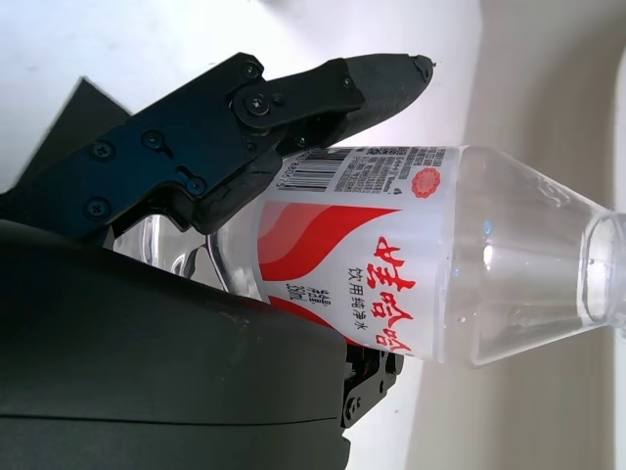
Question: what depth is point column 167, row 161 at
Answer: The z-distance from the camera to point column 167, row 161 is 73 mm.

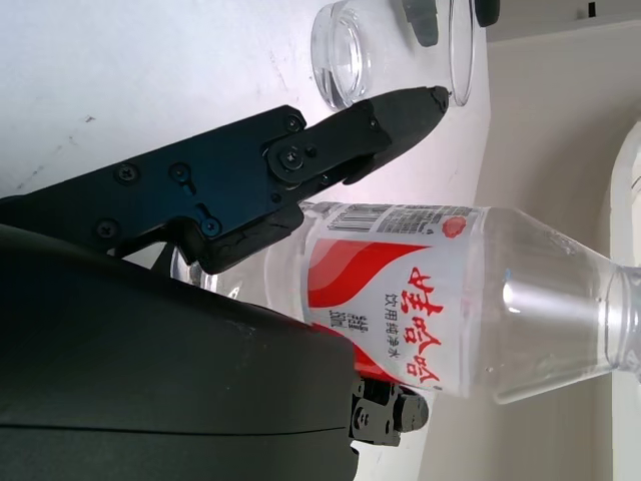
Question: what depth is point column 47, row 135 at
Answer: The z-distance from the camera to point column 47, row 135 is 114 mm.

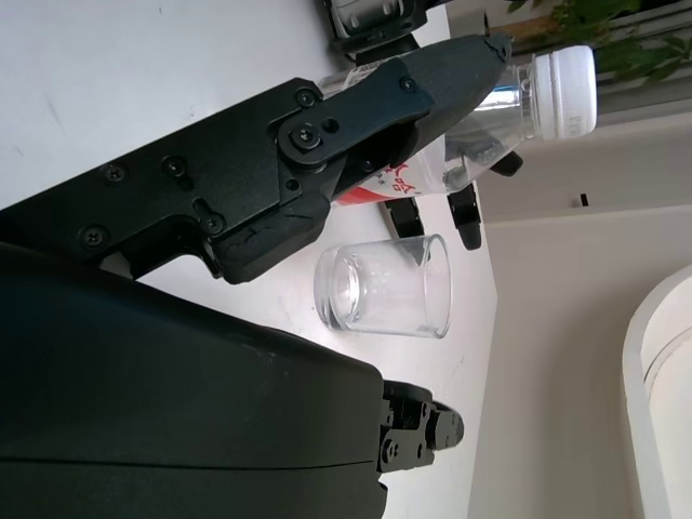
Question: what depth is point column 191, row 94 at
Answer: The z-distance from the camera to point column 191, row 94 is 207 mm.

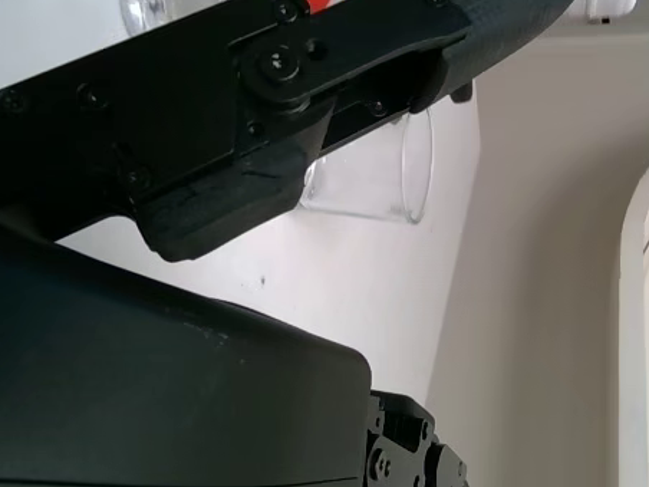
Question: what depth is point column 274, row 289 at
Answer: The z-distance from the camera to point column 274, row 289 is 340 mm.

